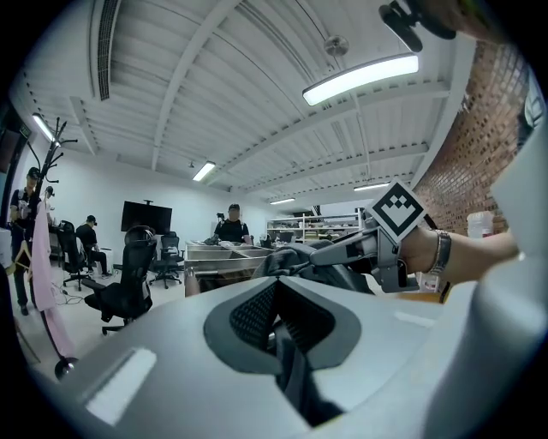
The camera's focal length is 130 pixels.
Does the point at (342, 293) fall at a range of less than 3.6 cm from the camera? No.
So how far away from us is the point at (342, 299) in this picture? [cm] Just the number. 6.5
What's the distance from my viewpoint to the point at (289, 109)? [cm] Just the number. 181.4
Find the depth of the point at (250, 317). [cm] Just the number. 7.0
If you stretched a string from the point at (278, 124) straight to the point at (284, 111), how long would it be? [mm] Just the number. 296
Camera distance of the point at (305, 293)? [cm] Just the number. 7.8
